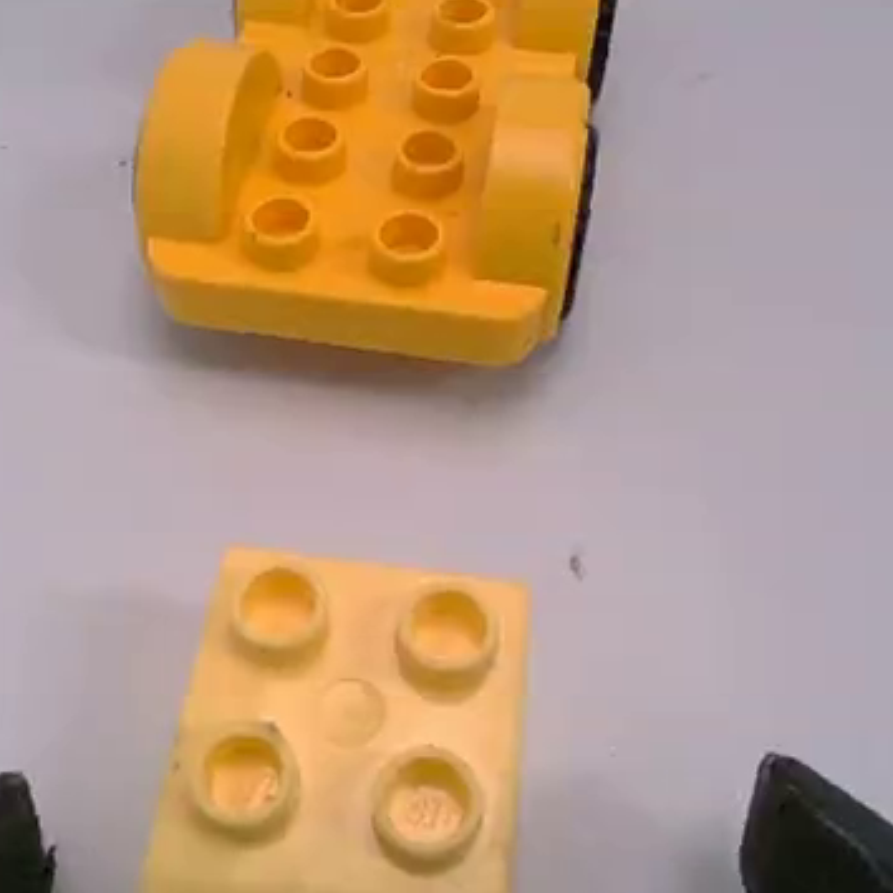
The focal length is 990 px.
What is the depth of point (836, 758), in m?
0.109
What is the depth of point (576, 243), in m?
0.138
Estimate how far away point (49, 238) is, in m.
0.153
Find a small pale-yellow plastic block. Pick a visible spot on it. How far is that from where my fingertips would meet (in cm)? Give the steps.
Where the fingertips would meet: pixel (392, 818), depth ≈ 9.5 cm
Small pale-yellow plastic block: pixel (324, 856), depth ≈ 8.0 cm
Ahead = object depth - fingertip depth = 8.0 - 9.5 = -1.5 cm
Right of the fingertips ≈ -0.6 cm
Down from the fingertips ≈ -0.2 cm
Straight-line distance = sqrt(ahead^2 + right^2 + down^2) = sqrt((-1.5)^2 + (-0.6)^2 + (-0.2)^2) = 1.6 cm
